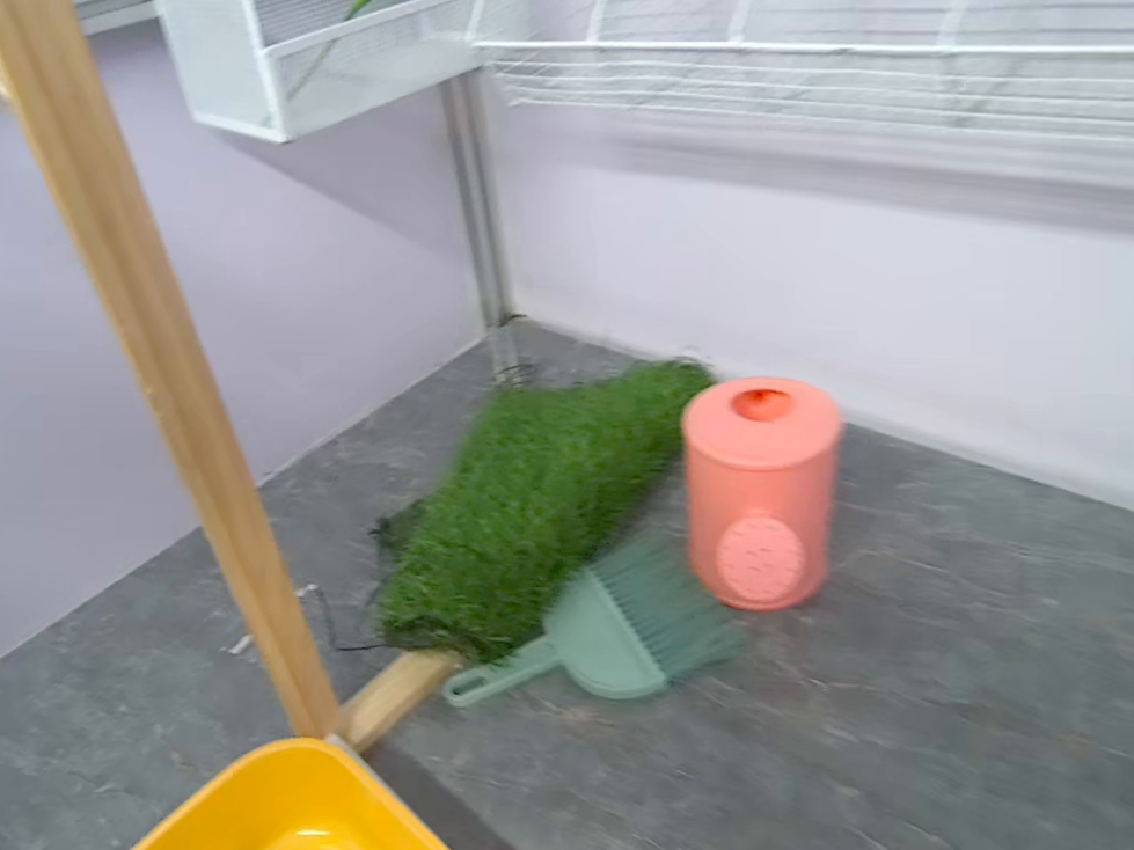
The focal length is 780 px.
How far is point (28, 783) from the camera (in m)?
0.538
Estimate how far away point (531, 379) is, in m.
0.821
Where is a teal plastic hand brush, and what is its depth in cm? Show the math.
Pixel: (637, 625)
Endpoints: (466, 706), (703, 587)
Apparent span = √((703 - 466)² + (706 - 587)²) = 265 px
Real span ≈ 18.3 cm
Depth = focal length × real span / apparent span = 780 × 18.3 / 265 = 53.9 cm
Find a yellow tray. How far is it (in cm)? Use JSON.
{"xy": [297, 808], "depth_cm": 46.0}
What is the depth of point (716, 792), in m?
0.444
